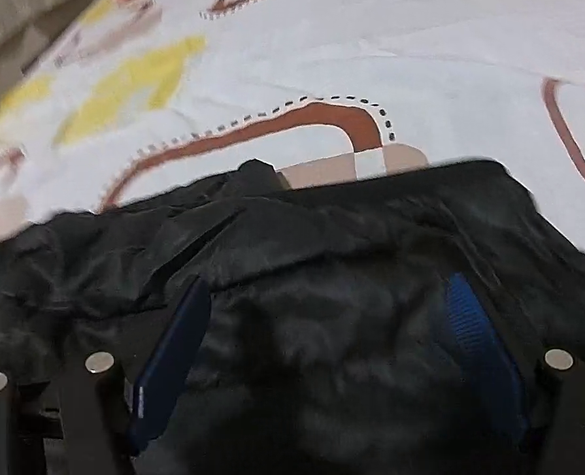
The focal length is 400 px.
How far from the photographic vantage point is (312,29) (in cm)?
40.5

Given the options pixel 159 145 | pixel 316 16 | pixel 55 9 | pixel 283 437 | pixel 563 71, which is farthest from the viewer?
pixel 55 9

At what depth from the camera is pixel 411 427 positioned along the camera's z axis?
0.442 feet

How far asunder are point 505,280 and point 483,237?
25 millimetres

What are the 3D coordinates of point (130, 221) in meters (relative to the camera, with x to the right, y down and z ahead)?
(-0.107, -0.008, 0.251)

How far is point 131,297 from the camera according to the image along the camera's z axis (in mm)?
214

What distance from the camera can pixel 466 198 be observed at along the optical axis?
7.36 inches

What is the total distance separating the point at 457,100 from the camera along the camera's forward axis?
0.265m

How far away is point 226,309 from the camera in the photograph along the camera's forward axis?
19.0cm

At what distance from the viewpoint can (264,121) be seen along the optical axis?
324 mm

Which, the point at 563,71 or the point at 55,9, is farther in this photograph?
the point at 55,9

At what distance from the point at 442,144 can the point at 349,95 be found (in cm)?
9.9

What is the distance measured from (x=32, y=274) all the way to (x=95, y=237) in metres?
0.067

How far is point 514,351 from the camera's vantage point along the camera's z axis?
0.077 meters

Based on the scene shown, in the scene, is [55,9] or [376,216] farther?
[55,9]

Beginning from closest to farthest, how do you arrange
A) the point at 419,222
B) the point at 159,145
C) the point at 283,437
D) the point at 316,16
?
the point at 283,437 < the point at 419,222 < the point at 159,145 < the point at 316,16

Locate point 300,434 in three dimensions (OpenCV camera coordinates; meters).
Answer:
(0.001, 0.078, 0.146)

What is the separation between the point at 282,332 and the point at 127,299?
0.320 feet

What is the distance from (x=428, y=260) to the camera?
0.173 meters

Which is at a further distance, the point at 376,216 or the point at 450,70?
the point at 450,70

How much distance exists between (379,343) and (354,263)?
0.040 metres

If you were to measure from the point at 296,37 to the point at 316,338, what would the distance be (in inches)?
13.91

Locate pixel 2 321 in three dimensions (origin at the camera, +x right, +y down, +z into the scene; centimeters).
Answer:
(-21.4, 7.0, 23.6)
